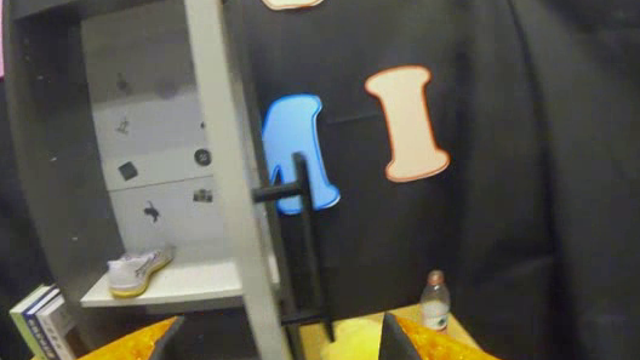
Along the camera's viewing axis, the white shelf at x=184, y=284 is 602 mm out.
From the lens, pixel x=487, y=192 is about 954 mm away.
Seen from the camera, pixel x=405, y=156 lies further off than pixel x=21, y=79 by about 467 mm.
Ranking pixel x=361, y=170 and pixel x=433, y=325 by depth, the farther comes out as pixel x=361, y=170.
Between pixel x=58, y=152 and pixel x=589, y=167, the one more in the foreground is pixel x=58, y=152.
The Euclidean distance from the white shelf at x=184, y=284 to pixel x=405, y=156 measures 598 mm.
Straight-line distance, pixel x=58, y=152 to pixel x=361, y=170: 652 mm.
